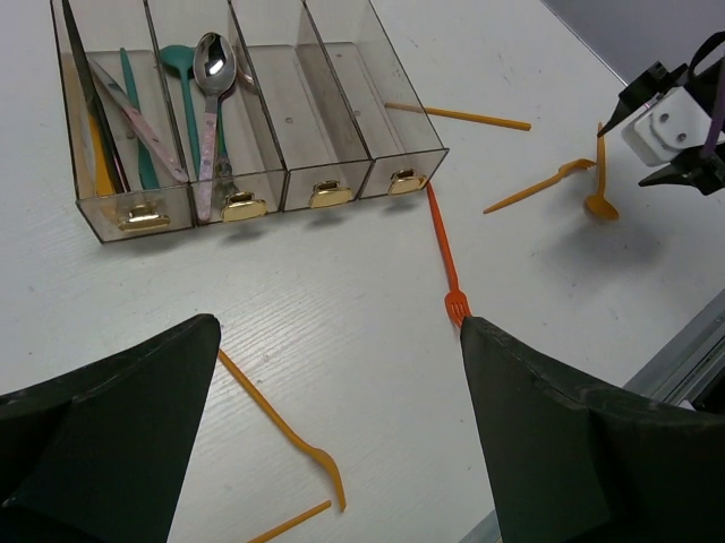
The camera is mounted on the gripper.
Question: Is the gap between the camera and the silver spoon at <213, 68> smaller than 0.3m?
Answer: No.

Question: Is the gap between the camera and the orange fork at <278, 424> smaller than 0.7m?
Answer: Yes.

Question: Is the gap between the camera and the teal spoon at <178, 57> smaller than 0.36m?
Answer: No.

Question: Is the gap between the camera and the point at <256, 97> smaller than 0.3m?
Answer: No.

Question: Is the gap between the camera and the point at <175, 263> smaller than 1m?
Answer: Yes.

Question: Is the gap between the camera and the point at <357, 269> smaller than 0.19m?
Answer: No.

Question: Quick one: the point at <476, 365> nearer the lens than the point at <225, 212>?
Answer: Yes.

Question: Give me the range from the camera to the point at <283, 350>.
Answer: 0.372m.

